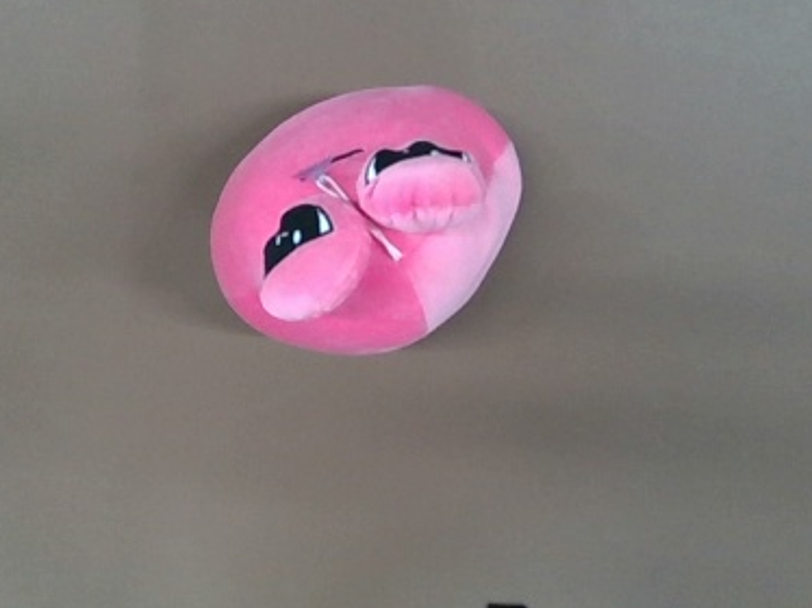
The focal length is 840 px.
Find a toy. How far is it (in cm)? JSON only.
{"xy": [363, 218], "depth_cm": 39.6}
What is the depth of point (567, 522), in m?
0.640
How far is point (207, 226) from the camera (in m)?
0.567
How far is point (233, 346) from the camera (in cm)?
59.5
